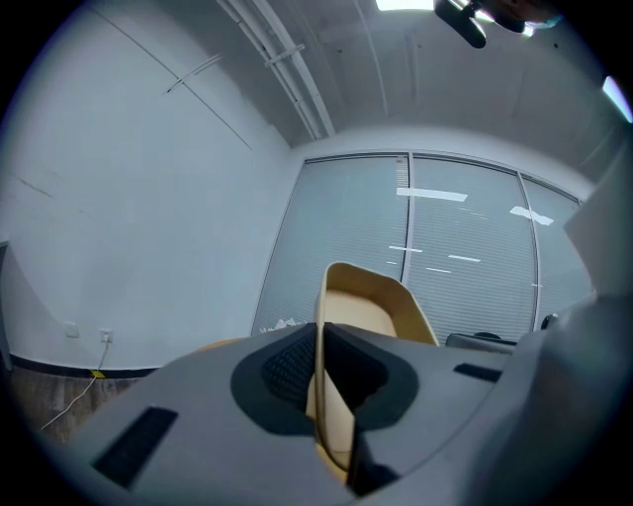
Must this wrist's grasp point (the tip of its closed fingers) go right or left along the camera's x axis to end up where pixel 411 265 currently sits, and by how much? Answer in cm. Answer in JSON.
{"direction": "right", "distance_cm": 59.1}

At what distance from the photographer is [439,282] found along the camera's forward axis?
0.760 meters

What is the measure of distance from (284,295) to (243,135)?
4.634ft

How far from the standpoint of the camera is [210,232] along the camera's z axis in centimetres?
92.7

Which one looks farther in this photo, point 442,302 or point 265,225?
point 265,225

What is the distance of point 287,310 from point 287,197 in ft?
3.378

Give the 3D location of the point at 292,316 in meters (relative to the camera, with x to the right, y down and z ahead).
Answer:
(-0.189, 0.479, 1.051)

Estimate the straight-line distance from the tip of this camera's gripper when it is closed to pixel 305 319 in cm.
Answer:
100.0

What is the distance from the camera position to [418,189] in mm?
956

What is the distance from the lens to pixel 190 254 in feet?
2.673

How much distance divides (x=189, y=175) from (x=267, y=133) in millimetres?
937

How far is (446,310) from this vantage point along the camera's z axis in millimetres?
697

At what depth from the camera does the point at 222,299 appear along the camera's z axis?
103.2 cm

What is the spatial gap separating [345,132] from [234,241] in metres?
1.605

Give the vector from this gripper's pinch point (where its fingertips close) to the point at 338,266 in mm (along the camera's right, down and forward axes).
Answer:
(17, -37, 61)

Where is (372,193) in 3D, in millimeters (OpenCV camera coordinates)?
(432, -471, 1092)

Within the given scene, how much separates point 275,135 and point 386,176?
1231 millimetres

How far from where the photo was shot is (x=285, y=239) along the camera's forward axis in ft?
4.147

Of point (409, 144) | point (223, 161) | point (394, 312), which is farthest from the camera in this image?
point (409, 144)

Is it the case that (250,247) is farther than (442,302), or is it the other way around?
(250,247)

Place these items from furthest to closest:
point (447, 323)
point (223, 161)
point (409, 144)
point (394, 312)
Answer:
1. point (409, 144)
2. point (223, 161)
3. point (447, 323)
4. point (394, 312)

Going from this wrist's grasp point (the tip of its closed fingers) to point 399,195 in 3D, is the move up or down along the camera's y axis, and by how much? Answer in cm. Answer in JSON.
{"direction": "up", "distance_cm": 49.1}

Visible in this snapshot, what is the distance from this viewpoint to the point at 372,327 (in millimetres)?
149

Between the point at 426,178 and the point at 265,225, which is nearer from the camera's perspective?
the point at 426,178

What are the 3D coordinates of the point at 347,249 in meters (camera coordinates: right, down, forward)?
(0.213, -0.022, 1.043)

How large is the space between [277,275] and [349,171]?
1109 millimetres

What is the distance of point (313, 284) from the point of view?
106.6 cm
